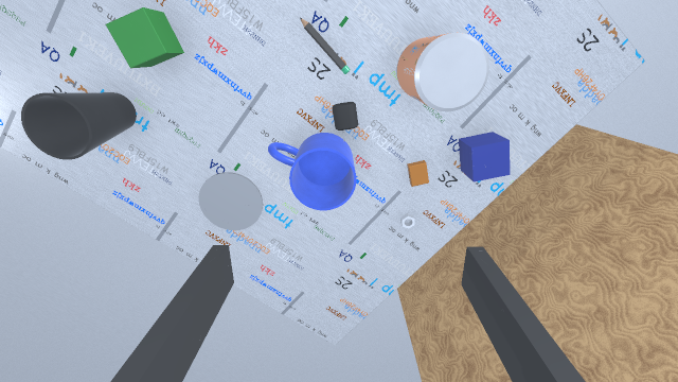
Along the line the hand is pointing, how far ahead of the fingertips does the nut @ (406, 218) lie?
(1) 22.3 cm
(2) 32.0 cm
(2)
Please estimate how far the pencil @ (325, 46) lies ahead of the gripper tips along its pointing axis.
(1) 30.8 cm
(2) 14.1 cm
(1)
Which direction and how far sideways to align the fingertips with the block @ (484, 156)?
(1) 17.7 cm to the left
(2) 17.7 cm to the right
(2)
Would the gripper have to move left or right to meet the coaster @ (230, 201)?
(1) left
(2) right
(1)
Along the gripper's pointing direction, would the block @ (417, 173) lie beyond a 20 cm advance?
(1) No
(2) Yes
(2)
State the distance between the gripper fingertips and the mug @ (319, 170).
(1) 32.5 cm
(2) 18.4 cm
(1)
